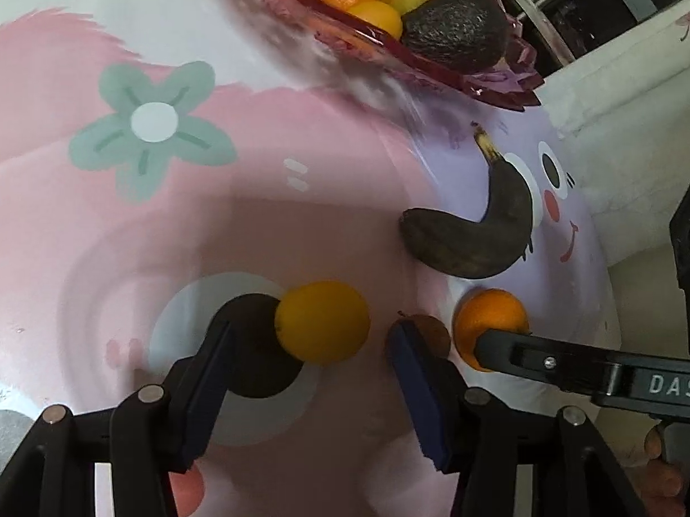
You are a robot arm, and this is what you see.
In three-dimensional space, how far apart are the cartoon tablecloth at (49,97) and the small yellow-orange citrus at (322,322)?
about 15 cm
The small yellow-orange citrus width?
about 3 cm
